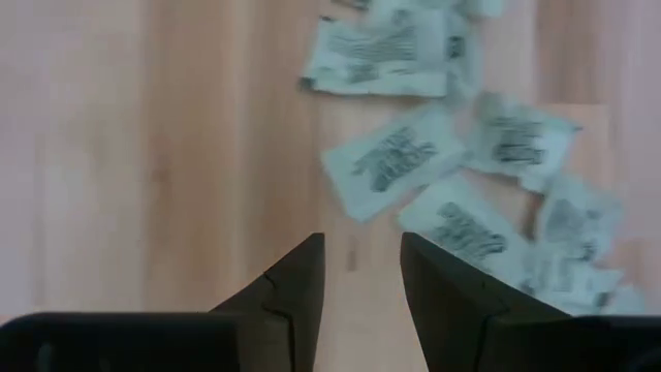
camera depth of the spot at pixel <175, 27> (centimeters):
15.0
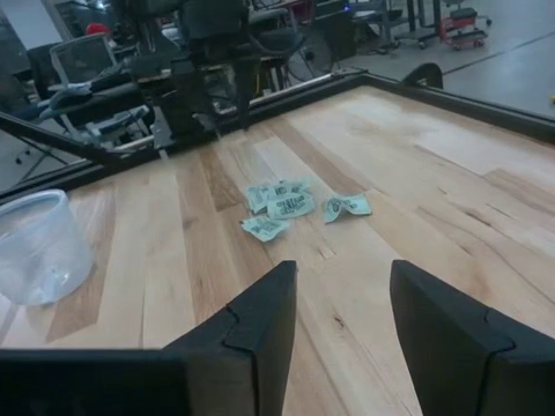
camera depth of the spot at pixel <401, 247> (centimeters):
32.1
